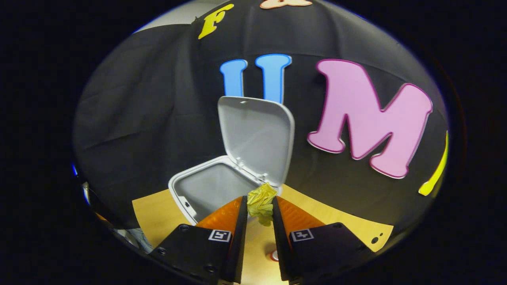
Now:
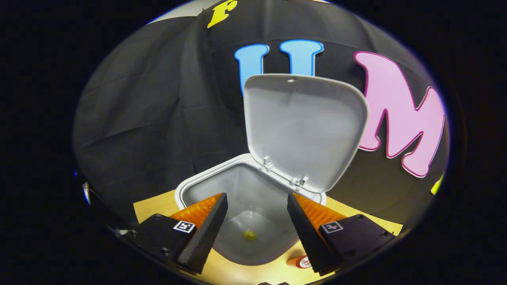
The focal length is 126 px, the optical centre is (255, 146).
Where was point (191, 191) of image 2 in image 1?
[180, 184]
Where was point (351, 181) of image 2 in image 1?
[323, 180]
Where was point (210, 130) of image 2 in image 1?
[201, 135]
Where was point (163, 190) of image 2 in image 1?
[160, 189]
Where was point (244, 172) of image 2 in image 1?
[224, 170]
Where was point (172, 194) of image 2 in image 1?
[168, 191]
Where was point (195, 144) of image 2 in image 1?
[187, 147]
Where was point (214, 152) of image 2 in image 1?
[204, 154]
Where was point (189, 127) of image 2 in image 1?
[183, 132]
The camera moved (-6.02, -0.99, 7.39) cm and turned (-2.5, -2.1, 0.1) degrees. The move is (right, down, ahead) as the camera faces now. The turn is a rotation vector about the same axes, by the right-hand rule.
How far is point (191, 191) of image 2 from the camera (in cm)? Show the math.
Same point in image 1: (180, 184)
Lens distortion: too large to triangulate
Depth ~ 22.2 cm
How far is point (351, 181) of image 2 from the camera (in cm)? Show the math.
Same point in image 1: (323, 180)
Lens distortion: too large to triangulate
Depth ~ 31.7 cm
